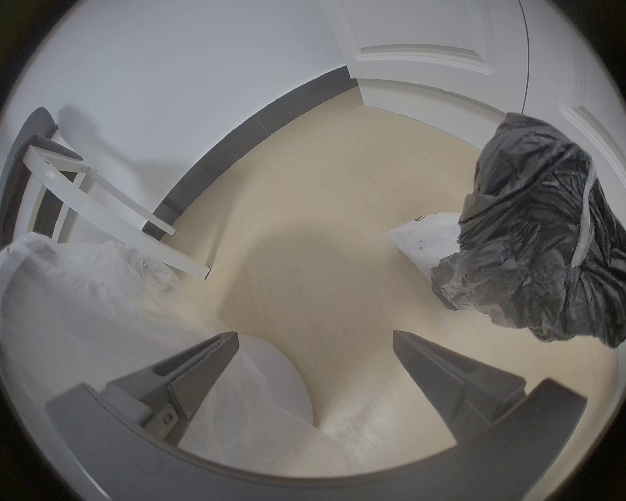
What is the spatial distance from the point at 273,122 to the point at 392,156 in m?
0.462

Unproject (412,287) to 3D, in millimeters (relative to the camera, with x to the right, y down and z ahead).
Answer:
(108, 40, 167)

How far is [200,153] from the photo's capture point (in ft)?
1.517

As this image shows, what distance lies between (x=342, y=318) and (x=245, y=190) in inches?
14.92

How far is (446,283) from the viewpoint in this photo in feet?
0.374

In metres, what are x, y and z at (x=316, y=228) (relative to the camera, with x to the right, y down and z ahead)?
(0.005, -0.034, 0.254)

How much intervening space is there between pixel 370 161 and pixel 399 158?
2.07 inches

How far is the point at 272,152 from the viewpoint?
0.444m

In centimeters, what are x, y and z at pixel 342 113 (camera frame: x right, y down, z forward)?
(8.3, -40.1, 40.4)

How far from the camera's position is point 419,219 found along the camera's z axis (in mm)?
149

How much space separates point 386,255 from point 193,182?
66.3 cm

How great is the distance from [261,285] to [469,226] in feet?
0.823

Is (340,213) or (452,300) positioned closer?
(452,300)

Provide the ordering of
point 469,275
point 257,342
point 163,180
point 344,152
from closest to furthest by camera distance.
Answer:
1. point 469,275
2. point 257,342
3. point 344,152
4. point 163,180

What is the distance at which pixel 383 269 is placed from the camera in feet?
0.619

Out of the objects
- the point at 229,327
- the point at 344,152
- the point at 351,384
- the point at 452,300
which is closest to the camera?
the point at 452,300

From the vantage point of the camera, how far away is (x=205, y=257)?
34.7cm

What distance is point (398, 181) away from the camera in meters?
0.231

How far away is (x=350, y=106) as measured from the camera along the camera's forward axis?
1.349 ft

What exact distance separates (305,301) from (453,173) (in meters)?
0.290

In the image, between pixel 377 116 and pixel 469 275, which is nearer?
pixel 469 275

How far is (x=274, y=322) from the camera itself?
0.215m

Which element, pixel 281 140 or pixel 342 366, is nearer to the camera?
pixel 342 366
